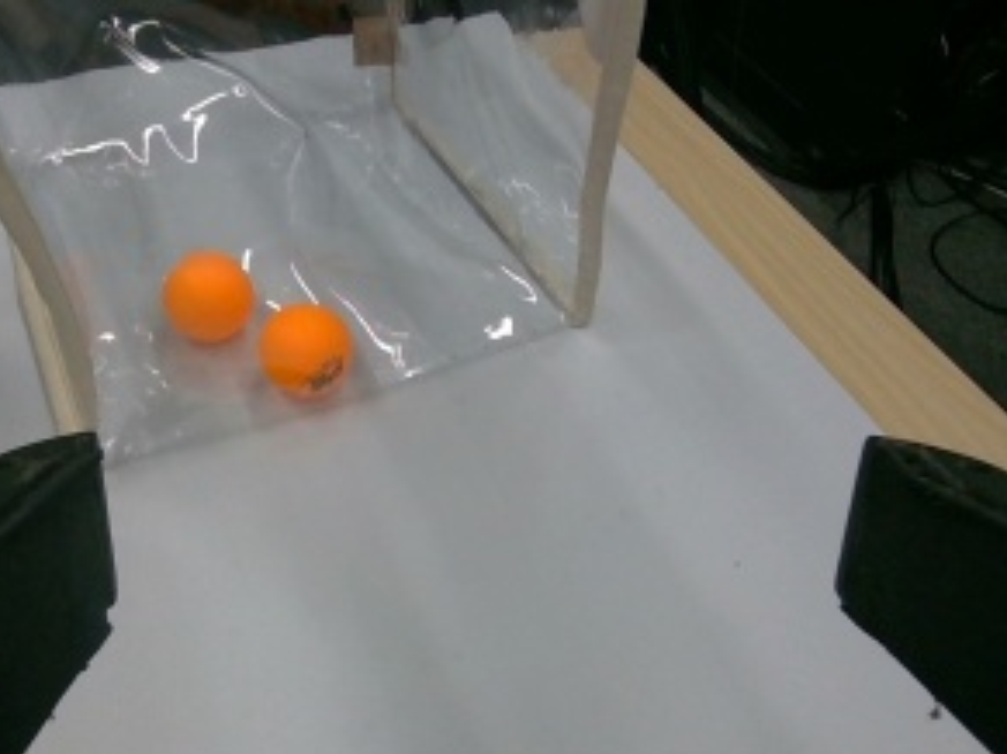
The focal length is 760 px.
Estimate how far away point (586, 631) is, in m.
0.287
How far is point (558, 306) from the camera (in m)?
0.379
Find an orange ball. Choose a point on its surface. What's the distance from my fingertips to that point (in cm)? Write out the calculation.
Where the fingertips would meet: pixel (469, 457), depth ≈ 11.2 cm
Orange ball: pixel (205, 285), depth ≈ 33.3 cm
Ahead = object depth - fingertip depth = 33.3 - 11.2 = 22.1 cm
Right of the fingertips ≈ -9.9 cm
Down from the fingertips ≈ -6.3 cm
Straight-line distance = sqrt(ahead^2 + right^2 + down^2) = sqrt(22.1^2 + (-9.9)^2 + (-6.3)^2) = 25.0 cm
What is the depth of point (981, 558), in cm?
7.1
